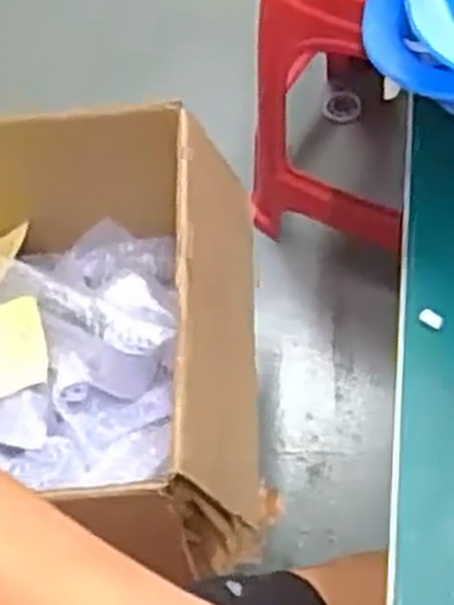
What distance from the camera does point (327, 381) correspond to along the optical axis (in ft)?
3.884

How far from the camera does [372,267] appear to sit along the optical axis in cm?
123.0

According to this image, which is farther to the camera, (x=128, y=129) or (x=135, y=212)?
(x=135, y=212)

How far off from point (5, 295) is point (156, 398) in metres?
0.203

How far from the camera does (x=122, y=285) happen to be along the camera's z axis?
1.047m

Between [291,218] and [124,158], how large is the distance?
1.051ft

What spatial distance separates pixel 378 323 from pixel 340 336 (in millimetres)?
53

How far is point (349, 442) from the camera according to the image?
114.3 cm

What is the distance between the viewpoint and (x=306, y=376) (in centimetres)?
119.0

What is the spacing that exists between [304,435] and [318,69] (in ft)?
1.770

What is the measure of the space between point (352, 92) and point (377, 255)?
27.2cm

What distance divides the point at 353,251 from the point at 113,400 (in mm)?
406

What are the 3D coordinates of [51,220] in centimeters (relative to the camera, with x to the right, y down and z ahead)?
(-20.9, -10.0, 113.3)

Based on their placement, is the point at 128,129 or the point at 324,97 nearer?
the point at 128,129

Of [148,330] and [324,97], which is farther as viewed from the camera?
[324,97]

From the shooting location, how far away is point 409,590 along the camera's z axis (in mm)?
321

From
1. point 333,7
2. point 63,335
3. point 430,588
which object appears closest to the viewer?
point 430,588

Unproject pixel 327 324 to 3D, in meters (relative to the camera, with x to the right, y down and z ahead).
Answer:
(0.132, 0.028, 1.227)

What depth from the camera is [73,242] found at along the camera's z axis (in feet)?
3.795

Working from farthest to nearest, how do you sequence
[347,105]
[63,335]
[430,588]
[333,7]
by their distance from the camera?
1. [347,105]
2. [63,335]
3. [333,7]
4. [430,588]

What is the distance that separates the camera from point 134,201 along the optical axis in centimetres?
108.9

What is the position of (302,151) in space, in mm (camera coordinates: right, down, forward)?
(118, -238, 1448)

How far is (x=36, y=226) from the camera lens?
1.142 meters
